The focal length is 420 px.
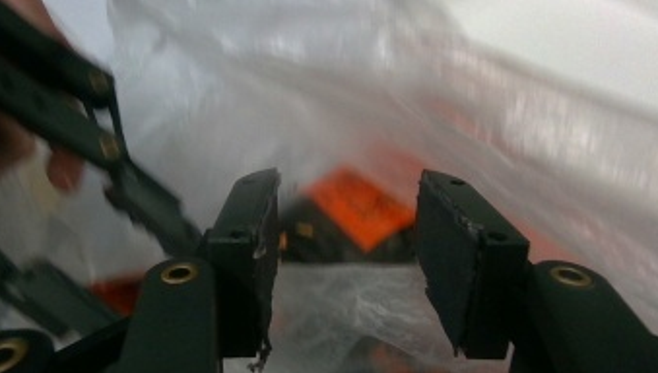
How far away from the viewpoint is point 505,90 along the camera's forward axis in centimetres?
27.3

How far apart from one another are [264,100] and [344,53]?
0.230ft

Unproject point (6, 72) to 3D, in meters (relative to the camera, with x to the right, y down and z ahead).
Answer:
(-0.098, -0.035, 0.122)

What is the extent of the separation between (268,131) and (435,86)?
0.367ft

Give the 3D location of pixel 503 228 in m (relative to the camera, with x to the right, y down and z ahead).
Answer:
(0.031, 0.007, 0.077)

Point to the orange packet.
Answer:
(360,204)

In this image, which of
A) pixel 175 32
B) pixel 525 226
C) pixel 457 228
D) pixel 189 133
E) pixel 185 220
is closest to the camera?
pixel 457 228

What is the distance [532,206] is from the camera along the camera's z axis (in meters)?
0.226

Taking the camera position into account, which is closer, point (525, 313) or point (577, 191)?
point (525, 313)

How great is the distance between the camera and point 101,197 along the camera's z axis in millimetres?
241

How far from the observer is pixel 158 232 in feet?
0.439

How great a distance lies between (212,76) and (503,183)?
202 mm

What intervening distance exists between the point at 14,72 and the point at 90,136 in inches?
1.13

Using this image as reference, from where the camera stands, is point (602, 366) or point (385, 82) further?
point (385, 82)

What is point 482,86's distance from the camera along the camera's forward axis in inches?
10.86

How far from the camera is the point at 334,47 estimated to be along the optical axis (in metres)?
0.308

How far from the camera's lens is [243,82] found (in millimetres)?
289

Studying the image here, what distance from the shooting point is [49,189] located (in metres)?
0.245
